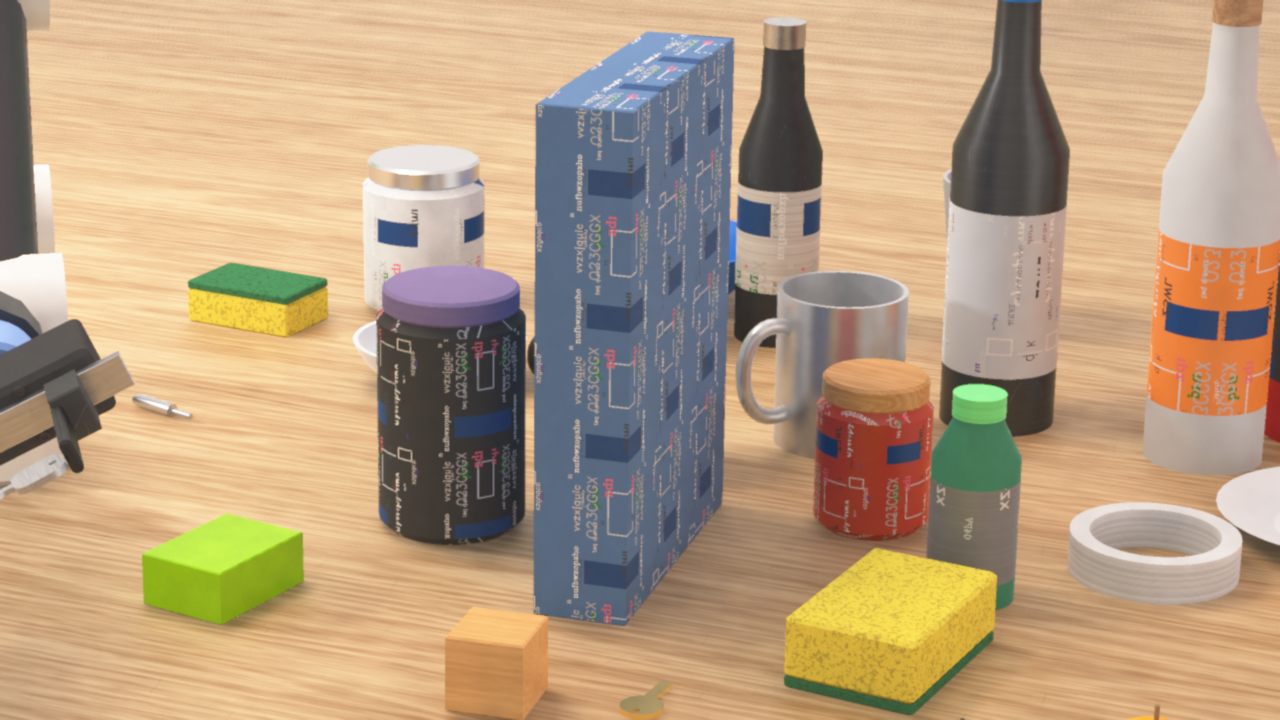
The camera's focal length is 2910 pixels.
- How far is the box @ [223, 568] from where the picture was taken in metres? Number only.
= 1.59
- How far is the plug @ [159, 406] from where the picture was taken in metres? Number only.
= 1.92
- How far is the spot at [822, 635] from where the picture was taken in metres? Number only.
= 1.51
